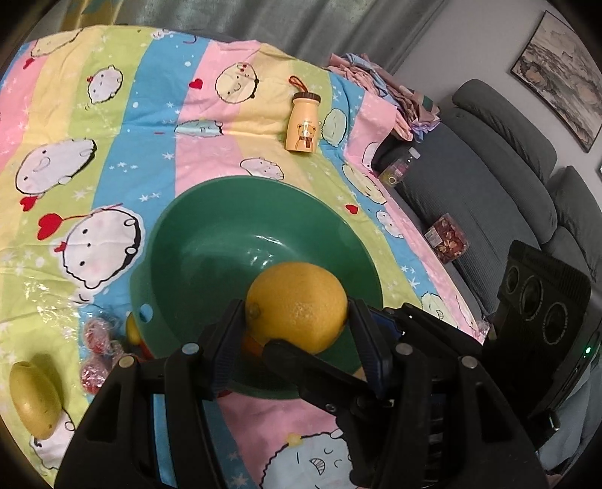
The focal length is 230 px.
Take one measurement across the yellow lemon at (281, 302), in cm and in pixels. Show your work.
Real span: about 5.1 cm
Endpoints: (246, 297), (346, 314)
Apparent span = sqrt((346 - 246)^2 + (314 - 297)^2) = 101 px
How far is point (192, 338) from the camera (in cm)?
16.8
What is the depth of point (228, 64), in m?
0.34
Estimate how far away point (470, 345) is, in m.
0.12
